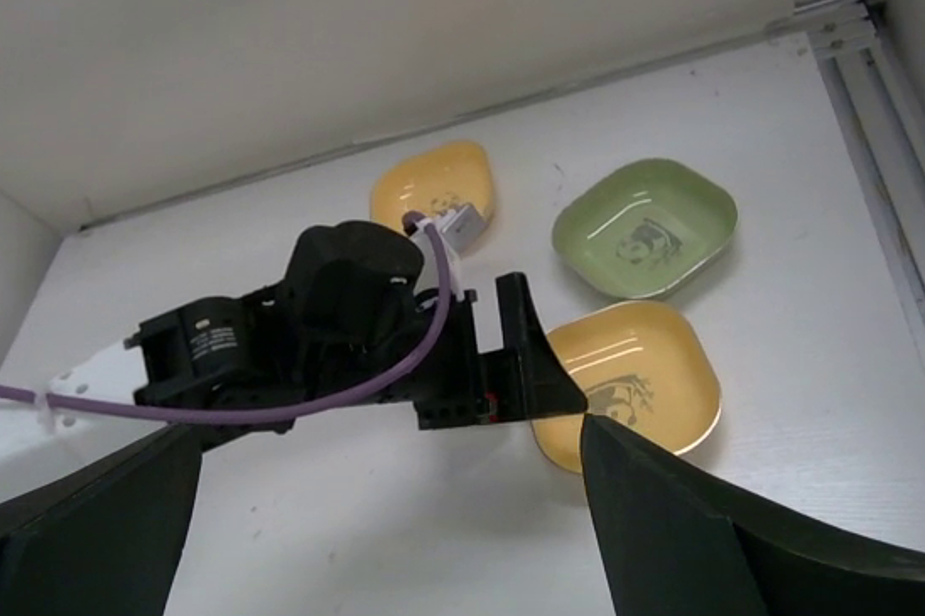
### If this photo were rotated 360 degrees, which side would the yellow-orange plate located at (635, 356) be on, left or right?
right

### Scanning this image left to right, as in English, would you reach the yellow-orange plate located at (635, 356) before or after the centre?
after

